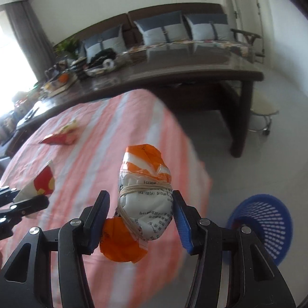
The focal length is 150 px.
The z-distance from the camera to the stool at (261,114) is 61.8 cm.
Seen from the camera, the orange-and-white wrapped packet at (145,189) lies at a depth of 10.3 cm.
From the viewpoint of this photo, point (108,40) is 136.0 cm away.
